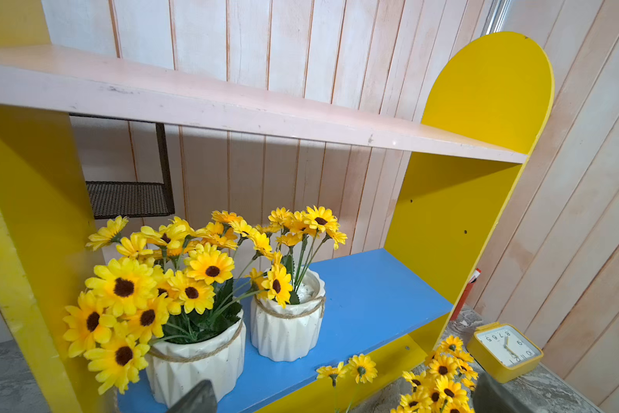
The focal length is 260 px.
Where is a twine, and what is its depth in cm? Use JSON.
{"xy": [321, 302], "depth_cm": 31.4}
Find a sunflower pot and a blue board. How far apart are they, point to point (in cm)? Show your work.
Sunflower pot: at (285, 329), depth ≈ 29.4 cm
Blue board: at (380, 302), depth ≈ 44.5 cm
Gap in the image plane ≈ 12.8 cm
Depth gap = 44.5 − 29.4 = 15.1 cm
Straight-line distance = √(gap in the image plane² + depth gap²) = √(12.8² + 15.1²) = 19.8 cm
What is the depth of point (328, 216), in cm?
27.1
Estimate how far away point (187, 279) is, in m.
0.219
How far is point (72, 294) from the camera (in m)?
0.175
